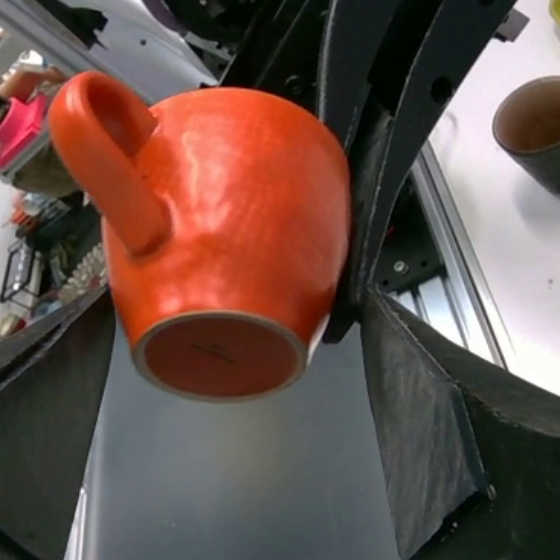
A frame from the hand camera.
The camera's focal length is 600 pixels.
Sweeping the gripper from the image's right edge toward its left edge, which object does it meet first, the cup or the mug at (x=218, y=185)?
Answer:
The cup.
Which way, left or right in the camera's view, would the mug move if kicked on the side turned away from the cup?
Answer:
Right.
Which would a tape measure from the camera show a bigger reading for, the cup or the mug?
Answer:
The cup.
